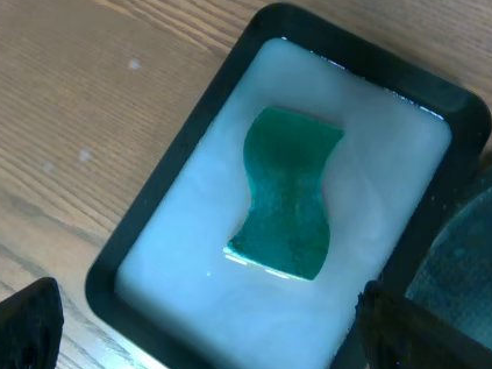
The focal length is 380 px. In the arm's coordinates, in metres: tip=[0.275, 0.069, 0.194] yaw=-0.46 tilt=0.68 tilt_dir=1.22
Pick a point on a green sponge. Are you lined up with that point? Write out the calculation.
Green sponge: at (280, 240)
Spot straight below the gripper: (229, 266)
Gap right in the picture ~ 0.036 m
Gap up in the picture ~ 0.019 m
Picture right, in the arm's axes = (cos(yaw), sin(yaw)) = (cos(-0.46), sin(-0.46)) = (0.896, -0.444)
Picture up, in the arm's axes = (-sin(yaw), cos(yaw)) = (0.444, 0.896)
Move = gap right * picture right + gap up * picture up = 0.036 * (0.896, -0.444) + 0.019 * (0.444, 0.896) = (0.041, 0.001) m
Target = tip + move = (0.275, 0.069) + (0.041, 0.001) = (0.316, 0.070) m
Distance to move = sqrt(0.041**2 + 0.001**2) = 0.041 m
Lined up (within 0.02 m)? 0.041 >= 0.02, so no
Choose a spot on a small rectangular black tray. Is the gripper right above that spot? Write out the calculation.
Small rectangular black tray: at (283, 20)
Spot straight below the gripper: (229, 266)
Gap right in the picture ~ 0.043 m
Gap up in the picture ~ 0.189 m
Picture right, in the arm's axes = (cos(yaw), sin(yaw)) = (cos(-0.46), sin(-0.46)) = (0.896, -0.444)
Picture up, in the arm's axes = (-sin(yaw), cos(yaw)) = (0.444, 0.896)
Move = gap right * picture right + gap up * picture up = 0.043 * (0.896, -0.444) + 0.189 * (0.444, 0.896) = (0.122, 0.150) m
Target = tip + move = (0.275, 0.069) + (0.122, 0.150) = (0.397, 0.219) m
Distance to move = sqrt(0.122**2 + 0.150**2) = 0.193 m
Lined up (within 0.02 m)? 0.193 >= 0.02, so no
